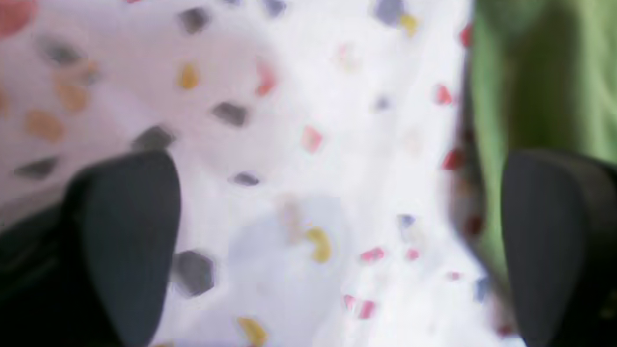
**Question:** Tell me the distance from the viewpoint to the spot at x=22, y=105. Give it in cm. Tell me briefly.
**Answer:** The spot at x=22, y=105 is at a depth of 13cm.

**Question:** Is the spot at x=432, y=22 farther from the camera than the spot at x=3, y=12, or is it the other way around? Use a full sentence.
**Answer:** Of the pair the spot at x=432, y=22 and the spot at x=3, y=12, the one farther out is the spot at x=432, y=22.

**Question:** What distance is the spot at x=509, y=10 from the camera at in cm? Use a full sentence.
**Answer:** The distance from the camera to the spot at x=509, y=10 is 18cm.

